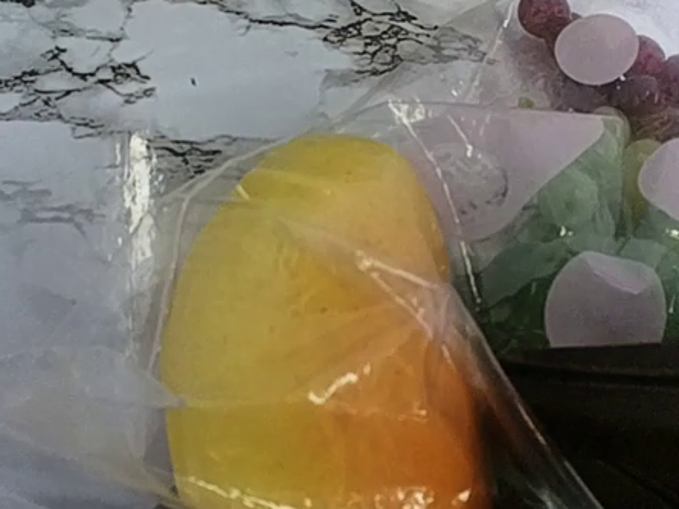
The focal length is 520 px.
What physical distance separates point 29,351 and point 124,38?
79 mm

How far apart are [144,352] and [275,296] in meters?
0.04

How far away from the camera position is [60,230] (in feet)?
0.33

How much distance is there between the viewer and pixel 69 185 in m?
0.10

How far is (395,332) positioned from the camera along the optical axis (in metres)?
0.08

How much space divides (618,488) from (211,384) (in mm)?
66

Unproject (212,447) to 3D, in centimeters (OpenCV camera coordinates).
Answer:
(-1.9, 2.9, 7.2)

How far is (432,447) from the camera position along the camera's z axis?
7.3 centimetres

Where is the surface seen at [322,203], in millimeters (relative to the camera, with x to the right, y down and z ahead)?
(-3, -8, 85)

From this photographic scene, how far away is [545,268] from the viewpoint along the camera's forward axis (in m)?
0.10

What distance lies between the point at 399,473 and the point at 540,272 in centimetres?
5.1

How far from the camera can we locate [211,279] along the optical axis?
0.08 m

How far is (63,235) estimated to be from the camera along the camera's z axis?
0.332 feet

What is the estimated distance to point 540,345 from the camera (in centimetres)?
9.3

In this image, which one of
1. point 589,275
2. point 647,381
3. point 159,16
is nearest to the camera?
point 647,381

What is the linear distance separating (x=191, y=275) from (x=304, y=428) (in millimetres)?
34

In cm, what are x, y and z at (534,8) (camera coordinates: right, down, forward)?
(7.5, -9.3, 17.1)

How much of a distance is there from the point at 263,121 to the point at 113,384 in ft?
0.24

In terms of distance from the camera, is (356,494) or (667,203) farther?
(667,203)

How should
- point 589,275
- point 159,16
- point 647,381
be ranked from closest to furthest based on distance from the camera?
point 647,381
point 589,275
point 159,16

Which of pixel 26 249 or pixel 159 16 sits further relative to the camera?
pixel 159 16

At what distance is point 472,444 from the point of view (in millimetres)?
77

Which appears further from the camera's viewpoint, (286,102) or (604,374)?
(286,102)
